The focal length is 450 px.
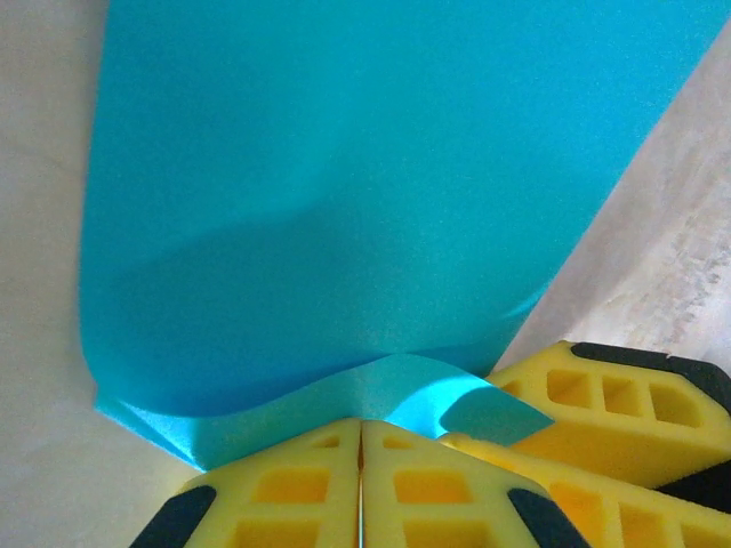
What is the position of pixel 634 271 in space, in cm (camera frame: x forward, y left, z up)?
(17.8, -11.1, 0.3)

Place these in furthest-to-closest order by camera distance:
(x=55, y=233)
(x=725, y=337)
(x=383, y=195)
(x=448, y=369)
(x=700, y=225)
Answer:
1. (x=725, y=337)
2. (x=700, y=225)
3. (x=448, y=369)
4. (x=383, y=195)
5. (x=55, y=233)

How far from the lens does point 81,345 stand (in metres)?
0.050

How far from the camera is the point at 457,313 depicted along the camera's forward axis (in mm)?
94

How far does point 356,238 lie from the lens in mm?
67

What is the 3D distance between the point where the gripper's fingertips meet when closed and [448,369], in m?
0.024

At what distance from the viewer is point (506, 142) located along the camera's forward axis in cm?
7.9

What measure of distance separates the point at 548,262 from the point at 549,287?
2.3cm

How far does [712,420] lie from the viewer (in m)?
0.102

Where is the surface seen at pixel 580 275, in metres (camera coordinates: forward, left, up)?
(0.141, -0.070, 0.001)

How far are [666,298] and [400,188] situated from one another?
23.8 centimetres

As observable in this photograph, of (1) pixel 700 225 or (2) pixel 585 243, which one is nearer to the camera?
(2) pixel 585 243

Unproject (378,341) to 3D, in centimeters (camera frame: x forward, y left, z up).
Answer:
(8.2, -0.4, -1.2)

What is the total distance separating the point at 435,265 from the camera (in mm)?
82

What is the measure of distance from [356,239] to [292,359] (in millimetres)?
21

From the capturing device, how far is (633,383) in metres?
0.110

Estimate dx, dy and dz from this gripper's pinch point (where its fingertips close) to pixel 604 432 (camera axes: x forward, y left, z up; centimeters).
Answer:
(0.9, -5.6, -0.1)

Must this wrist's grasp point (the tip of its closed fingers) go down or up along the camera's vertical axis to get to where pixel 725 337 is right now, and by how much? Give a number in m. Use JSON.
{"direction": "down", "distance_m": 0.042}

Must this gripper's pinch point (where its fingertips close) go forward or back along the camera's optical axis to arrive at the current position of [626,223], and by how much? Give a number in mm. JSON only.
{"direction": "forward", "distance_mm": 54}

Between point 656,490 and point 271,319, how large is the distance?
0.108 metres

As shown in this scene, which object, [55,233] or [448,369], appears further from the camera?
[448,369]

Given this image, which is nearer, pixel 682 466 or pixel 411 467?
pixel 411 467

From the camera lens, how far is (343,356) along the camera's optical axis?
7.8 centimetres

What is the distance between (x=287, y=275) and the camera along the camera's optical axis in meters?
0.062

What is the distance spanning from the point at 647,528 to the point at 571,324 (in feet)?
0.262

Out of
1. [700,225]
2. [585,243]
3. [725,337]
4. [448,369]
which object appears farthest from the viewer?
[725,337]
